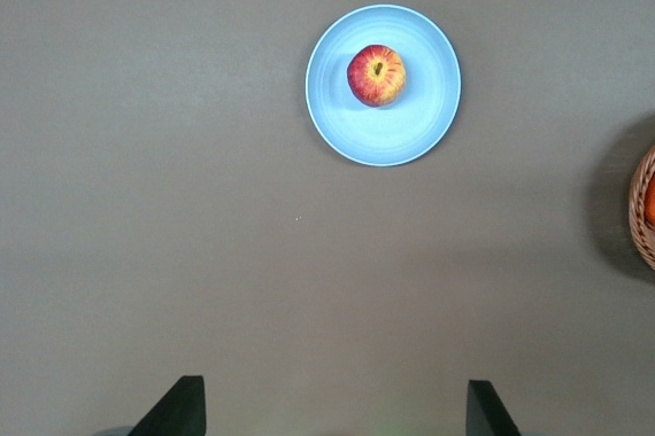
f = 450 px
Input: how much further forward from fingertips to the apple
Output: 38.6 cm.
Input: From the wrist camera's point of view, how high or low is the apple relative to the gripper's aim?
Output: 22.3 cm up.
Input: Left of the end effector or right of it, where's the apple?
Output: Right.
